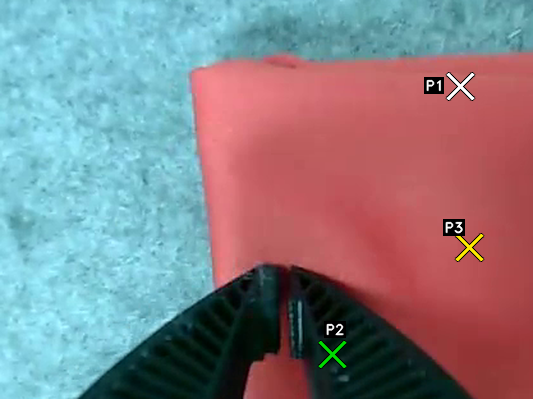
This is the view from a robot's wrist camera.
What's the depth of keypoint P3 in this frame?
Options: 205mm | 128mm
128mm

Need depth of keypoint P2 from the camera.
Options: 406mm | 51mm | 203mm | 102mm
102mm

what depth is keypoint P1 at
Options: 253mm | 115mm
115mm

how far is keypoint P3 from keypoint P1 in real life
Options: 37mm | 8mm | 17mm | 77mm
37mm

